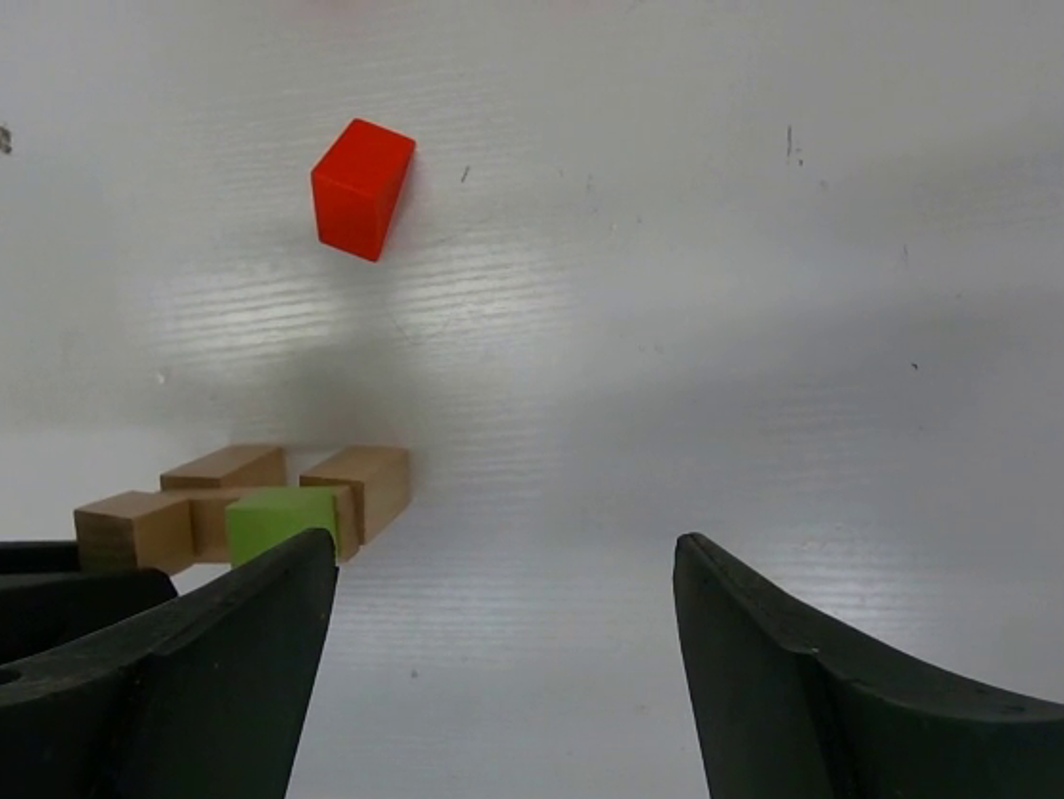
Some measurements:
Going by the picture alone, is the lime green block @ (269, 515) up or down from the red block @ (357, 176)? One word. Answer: down
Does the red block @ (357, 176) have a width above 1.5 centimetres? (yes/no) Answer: yes
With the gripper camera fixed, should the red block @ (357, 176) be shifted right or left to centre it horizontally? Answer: right
